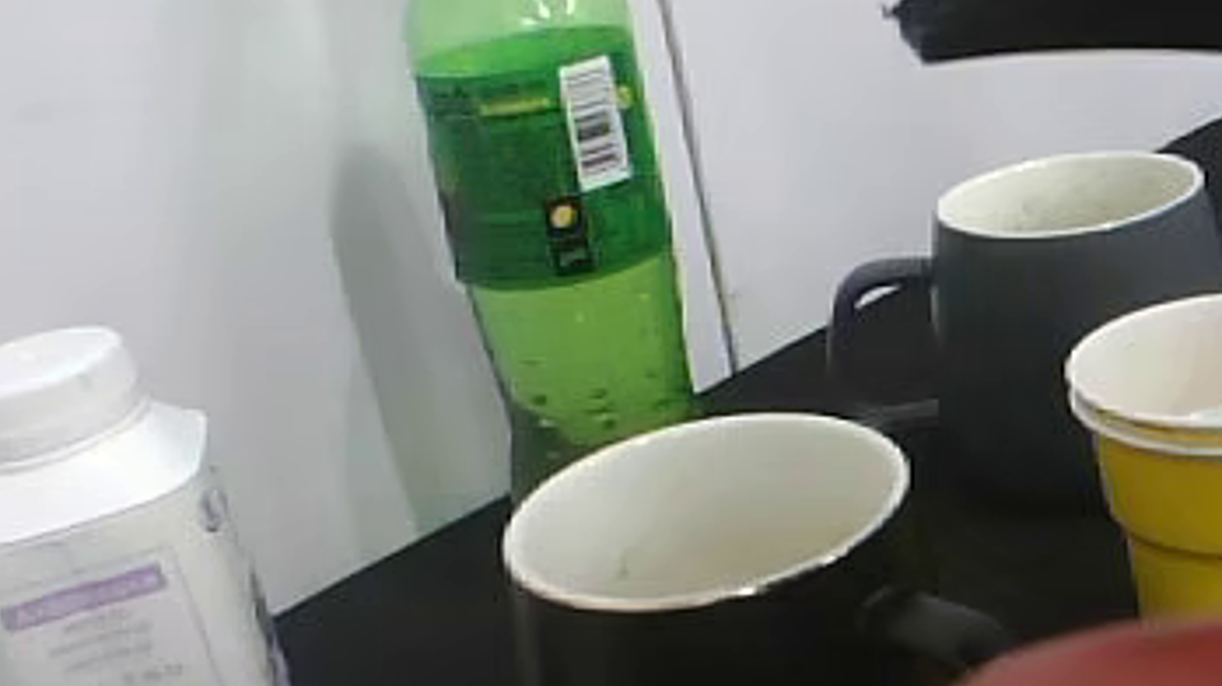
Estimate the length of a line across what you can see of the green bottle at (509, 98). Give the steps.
Actual size ≈ 5.9 cm
Edges: (420, 117), (640, 71)
Size in the image = √((640 - 420)² + (117 - 71)²) = 225 px
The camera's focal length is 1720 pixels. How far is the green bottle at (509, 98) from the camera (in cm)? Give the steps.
Depth = focal length × actual size / size in the image = 1720 × 5.9 / 225 = 45.1 cm
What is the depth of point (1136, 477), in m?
0.359
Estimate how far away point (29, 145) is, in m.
0.450
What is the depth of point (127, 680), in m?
0.367
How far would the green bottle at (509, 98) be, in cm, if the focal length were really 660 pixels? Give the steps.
Depth = focal length × actual size / size in the image = 660 × 5.9 / 225 = 17.3 cm
